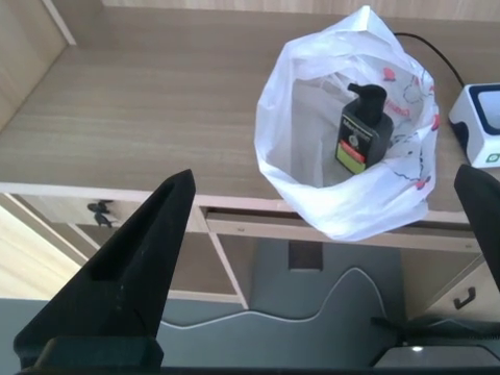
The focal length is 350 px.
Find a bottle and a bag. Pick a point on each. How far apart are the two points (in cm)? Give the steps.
Bottle: pixel (367, 124), depth ≈ 41.3 cm
Bag: pixel (355, 206), depth ≈ 38.4 cm
Offset in the image plane ≈ 9.9 cm
Depth offset = 41.3 - 38.4 = 2.9 cm
Straight-line distance = sqrt(offset in the image plane^2 + depth offset^2) = sqrt(9.9^2 + 2.9^2) = 10.3 cm
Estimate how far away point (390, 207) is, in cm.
41.1
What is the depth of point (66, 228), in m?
0.665
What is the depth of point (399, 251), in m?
1.174
